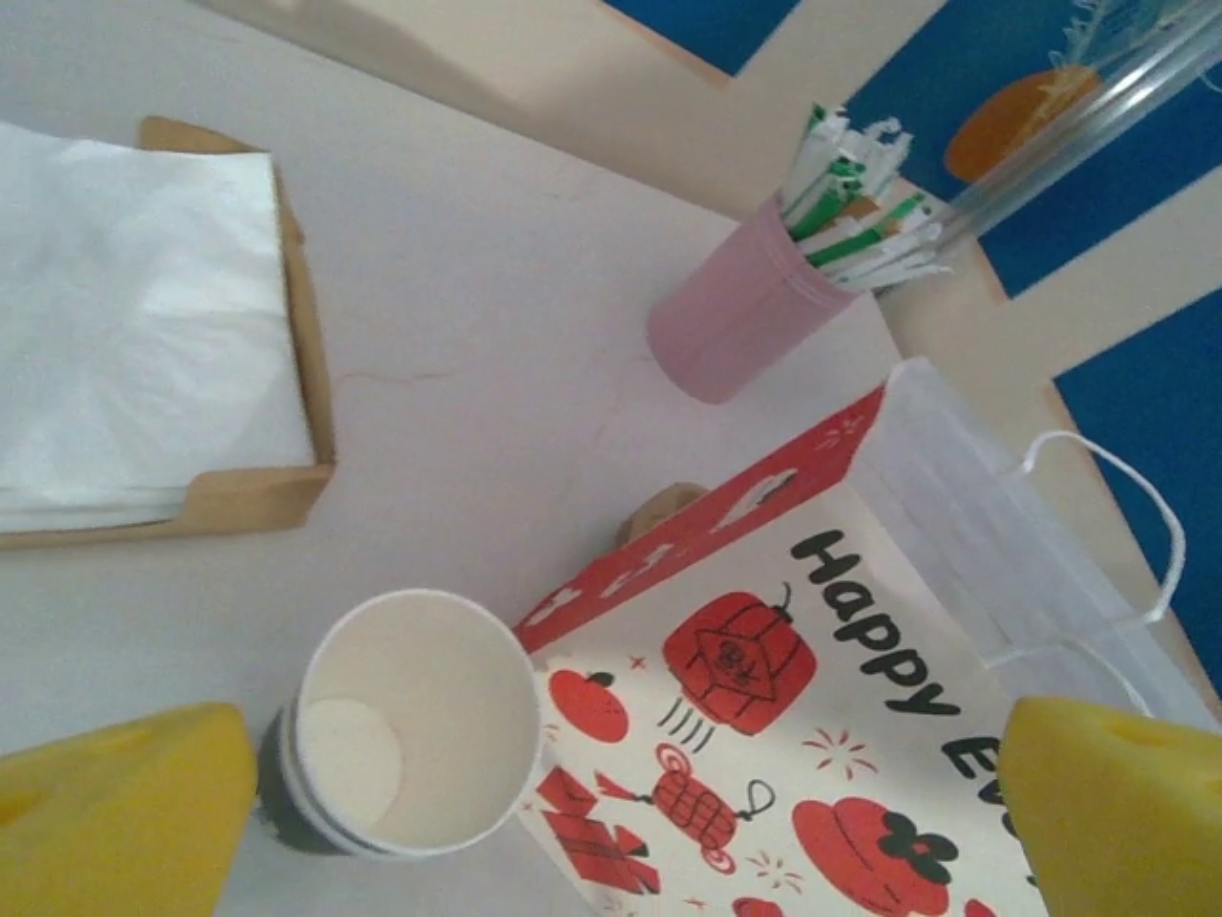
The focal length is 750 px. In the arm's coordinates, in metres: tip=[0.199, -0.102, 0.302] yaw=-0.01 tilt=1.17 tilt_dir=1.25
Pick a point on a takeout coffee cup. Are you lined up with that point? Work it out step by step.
Takeout coffee cup: at (417, 717)
Spot straight below the gripper: (188, 906)
Offset right in the picture ≈ 0.064 m
Offset up in the picture ≈ 0.072 m
Picture right, in the arm's axes = (cos(yaw), sin(yaw)) = (cos(-0.01), sin(-0.01)) = (1.000, -0.010)
Picture up, in the arm's axes = (-sin(yaw), cos(yaw)) = (0.010, 1.000)
Move = offset right × picture right + offset up × picture up = 0.064 × (1.000, -0.010) + 0.072 × (0.010, 1.000) = (0.065, 0.071) m
Target = tip + move = (0.199, -0.102) + (0.065, 0.071) = (0.264, -0.031) m
Distance to move = √(0.065² + 0.071²) = 0.096 m
Lined up (within 0.02 m)? 0.096 ≥ 0.02, so no
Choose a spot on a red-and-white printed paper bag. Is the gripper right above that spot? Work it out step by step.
Red-and-white printed paper bag: at (821, 707)
Spot straight below the gripper: (188, 906)
Offset right in the picture ≈ 0.137 m
Offset up in the picture ≈ 0.047 m
Picture right, in the arm's axes = (cos(yaw), sin(yaw)) = (cos(-0.01), sin(-0.01)) = (1.000, -0.010)
Picture up, in the arm's axes = (-sin(yaw), cos(yaw)) = (0.010, 1.000)
Move = offset right × picture right + offset up × picture up = 0.137 × (1.000, -0.010) + 0.047 × (0.010, 1.000) = (0.137, 0.046) m
Target = tip + move = (0.199, -0.102) + (0.137, 0.046) = (0.336, -0.056) m
Distance to move = √(0.137² + 0.046²) = 0.145 m
Lined up (within 0.02 m)? 0.145 ≥ 0.02, so no
